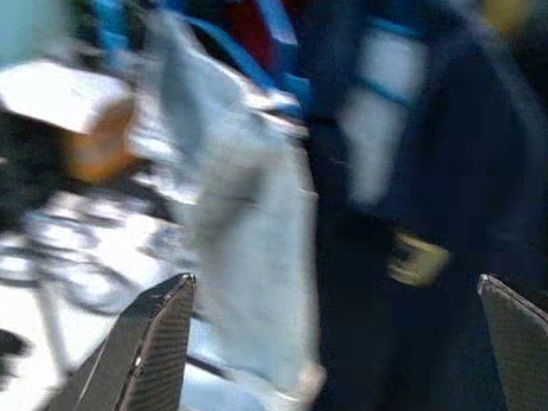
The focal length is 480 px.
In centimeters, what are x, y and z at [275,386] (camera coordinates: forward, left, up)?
(40.8, -0.1, -15.8)

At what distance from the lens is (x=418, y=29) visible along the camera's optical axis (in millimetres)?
334

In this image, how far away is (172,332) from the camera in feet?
0.31

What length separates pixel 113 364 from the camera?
0.257 feet

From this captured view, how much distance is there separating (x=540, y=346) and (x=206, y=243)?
1.103 feet

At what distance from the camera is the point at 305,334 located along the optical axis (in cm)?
37.3

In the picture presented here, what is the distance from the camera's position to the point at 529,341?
0.09 m

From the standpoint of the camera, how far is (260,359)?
417mm

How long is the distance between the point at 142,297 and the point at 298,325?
0.945 feet

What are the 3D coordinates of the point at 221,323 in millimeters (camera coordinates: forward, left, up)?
(442, 48, -110)

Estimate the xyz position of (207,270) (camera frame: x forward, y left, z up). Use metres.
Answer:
(0.424, 0.059, -0.058)

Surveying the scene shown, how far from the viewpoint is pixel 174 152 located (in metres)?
0.47

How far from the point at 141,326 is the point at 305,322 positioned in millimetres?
297

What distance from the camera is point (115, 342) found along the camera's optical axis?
8.3cm

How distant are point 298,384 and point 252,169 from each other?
0.595 feet

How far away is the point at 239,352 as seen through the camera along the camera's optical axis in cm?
43.6

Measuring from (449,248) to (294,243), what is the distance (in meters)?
0.11
